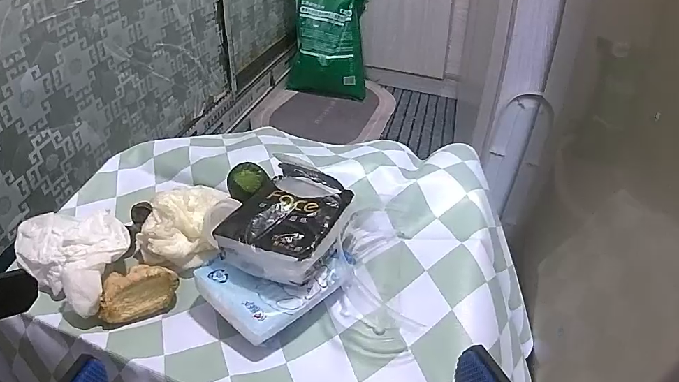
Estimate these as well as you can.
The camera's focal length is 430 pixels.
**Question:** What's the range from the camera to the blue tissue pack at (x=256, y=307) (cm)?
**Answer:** approx. 20.4 centimetres

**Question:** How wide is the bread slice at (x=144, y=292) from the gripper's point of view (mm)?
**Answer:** approx. 27 millimetres

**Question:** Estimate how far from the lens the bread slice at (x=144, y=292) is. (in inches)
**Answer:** approx. 8.7 inches

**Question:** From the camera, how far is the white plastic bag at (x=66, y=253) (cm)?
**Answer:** approx. 23.4 centimetres

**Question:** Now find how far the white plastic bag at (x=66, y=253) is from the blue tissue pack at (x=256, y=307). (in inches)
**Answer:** approx. 4.8 inches

